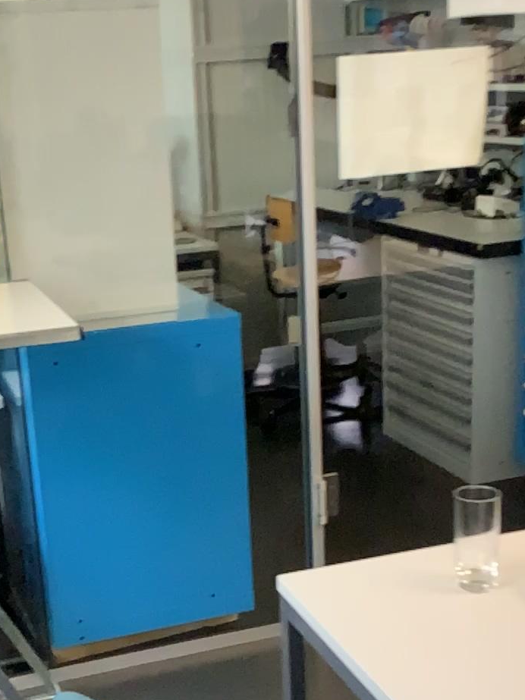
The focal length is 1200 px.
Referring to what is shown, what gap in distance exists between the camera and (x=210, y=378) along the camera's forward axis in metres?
3.20

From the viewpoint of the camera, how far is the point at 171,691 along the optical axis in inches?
121

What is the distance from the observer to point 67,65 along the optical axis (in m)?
2.87

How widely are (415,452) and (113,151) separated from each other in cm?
226

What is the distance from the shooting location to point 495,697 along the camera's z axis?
1.58 meters

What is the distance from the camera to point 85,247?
298cm

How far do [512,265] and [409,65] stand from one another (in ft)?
4.25

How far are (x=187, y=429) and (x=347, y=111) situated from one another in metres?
0.95

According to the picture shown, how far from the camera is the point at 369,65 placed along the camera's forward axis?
3.27 meters

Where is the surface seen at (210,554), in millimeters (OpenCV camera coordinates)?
(-144, 568, 3298)

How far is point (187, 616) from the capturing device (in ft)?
10.8

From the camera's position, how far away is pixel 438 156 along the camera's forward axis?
10.5 feet

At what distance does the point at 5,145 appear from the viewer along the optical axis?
285 centimetres

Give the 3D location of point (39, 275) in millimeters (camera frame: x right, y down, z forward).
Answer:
(-549, -182, 2952)

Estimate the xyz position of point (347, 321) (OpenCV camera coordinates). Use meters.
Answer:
(0.34, -0.11, 4.92)

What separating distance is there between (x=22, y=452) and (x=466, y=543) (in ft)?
4.48
